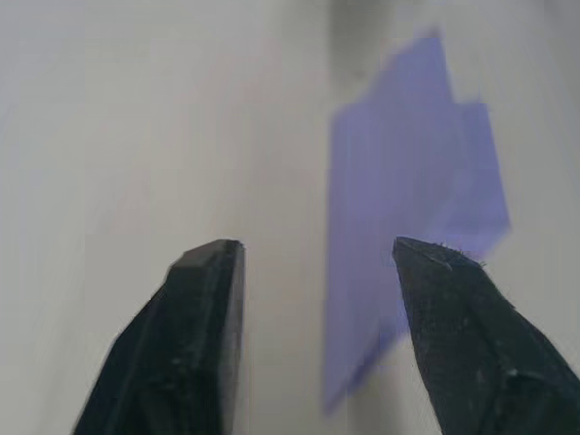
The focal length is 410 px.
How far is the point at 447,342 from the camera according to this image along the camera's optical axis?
0.237 feet

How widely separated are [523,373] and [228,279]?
48mm

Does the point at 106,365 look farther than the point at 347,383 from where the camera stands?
No

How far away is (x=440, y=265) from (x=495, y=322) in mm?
15

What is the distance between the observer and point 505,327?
2.50 inches

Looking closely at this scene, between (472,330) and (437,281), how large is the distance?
1.3 centimetres

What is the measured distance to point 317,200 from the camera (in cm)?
16.5

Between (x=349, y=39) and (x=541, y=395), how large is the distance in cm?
20.8

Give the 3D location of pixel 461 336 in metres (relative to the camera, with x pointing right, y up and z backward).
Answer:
(0.029, -0.020, -0.068)

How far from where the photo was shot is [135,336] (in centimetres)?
6.3

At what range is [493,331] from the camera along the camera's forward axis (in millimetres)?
62

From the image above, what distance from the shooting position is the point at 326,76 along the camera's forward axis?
0.692 ft

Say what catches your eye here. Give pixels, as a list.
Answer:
- paper [405,176]

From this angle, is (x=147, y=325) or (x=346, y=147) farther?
(x=346, y=147)

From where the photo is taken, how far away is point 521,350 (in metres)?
0.06

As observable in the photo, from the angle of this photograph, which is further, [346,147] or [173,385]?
[346,147]

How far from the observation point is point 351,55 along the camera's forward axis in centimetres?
21.6

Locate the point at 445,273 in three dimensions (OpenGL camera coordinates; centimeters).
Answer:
(2.8, -1.0, -7.4)
